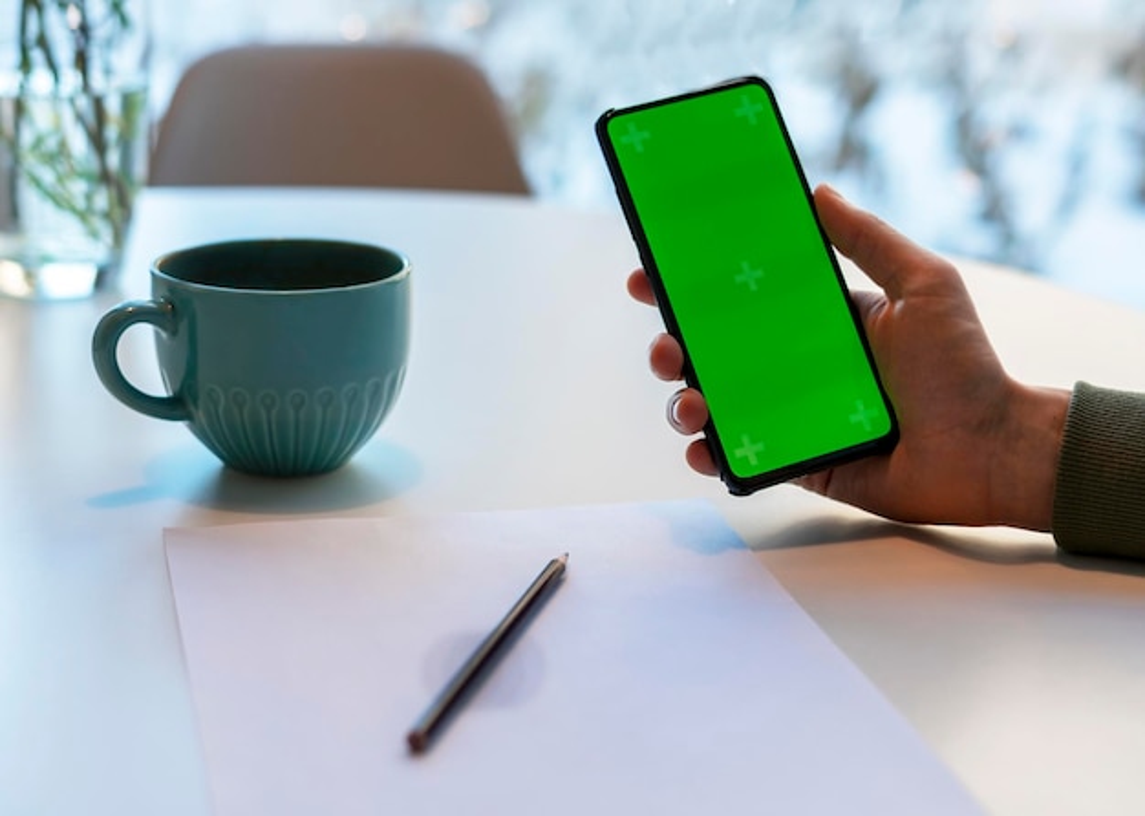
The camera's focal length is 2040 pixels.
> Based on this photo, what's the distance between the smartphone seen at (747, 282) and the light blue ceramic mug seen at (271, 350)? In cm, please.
19.3
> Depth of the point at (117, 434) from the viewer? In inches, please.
34.8
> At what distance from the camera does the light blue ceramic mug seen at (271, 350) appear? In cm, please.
80.2
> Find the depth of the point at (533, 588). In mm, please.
743
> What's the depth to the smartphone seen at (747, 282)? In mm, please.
825
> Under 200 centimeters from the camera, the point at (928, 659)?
yes
